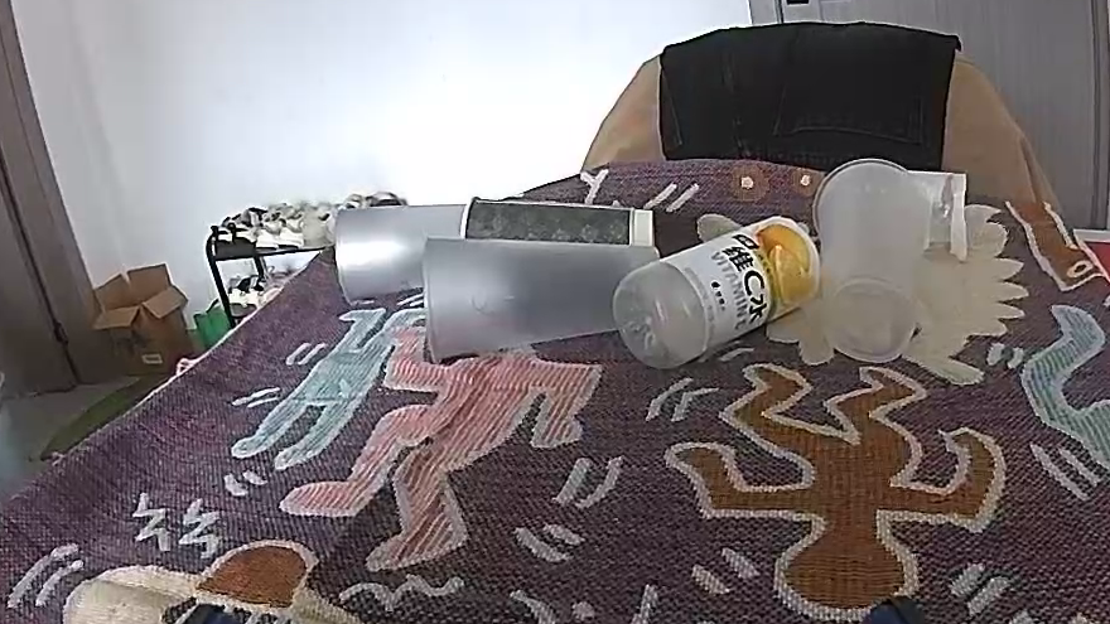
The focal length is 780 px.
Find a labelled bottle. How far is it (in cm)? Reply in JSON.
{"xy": [714, 290], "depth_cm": 43.5}
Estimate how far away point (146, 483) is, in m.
0.44
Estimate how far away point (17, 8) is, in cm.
219.1
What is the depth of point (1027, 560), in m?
0.26
